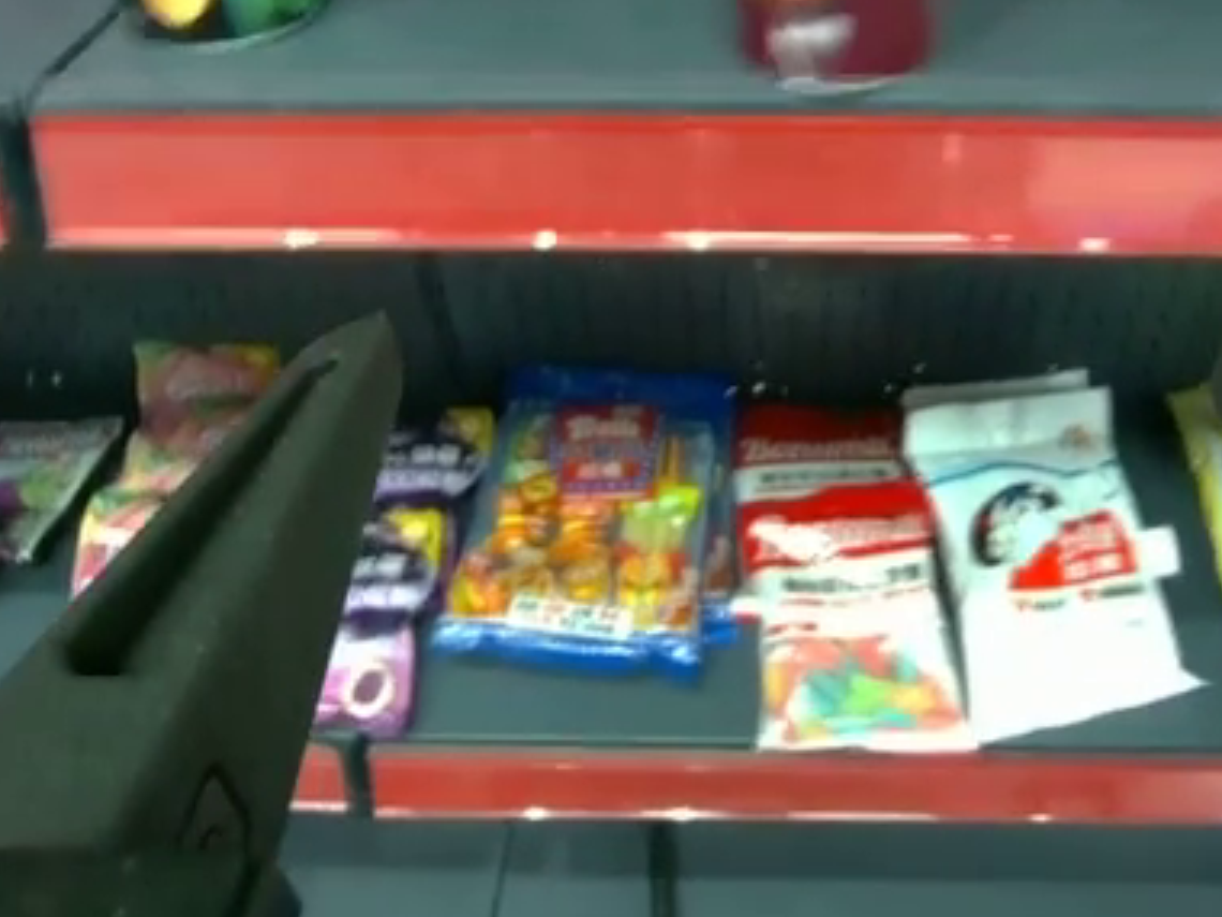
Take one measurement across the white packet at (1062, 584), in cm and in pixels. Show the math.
Actual span ~ 21.3 cm
Opposite edges: (1017, 397), (1094, 717)
Apparent span = sqrt((1094 - 1017)**2 + (717 - 397)**2) = 329 px
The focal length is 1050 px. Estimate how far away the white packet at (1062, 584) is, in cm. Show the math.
Depth = focal length * actual span / apparent span = 1050 * 21.3 / 329 = 68.0 cm
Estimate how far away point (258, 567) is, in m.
0.09
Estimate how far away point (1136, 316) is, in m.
0.75
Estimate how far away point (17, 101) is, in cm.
32.4
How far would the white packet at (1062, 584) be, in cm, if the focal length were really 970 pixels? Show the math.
Depth = focal length * actual span / apparent span = 970 * 21.3 / 329 = 62.8 cm
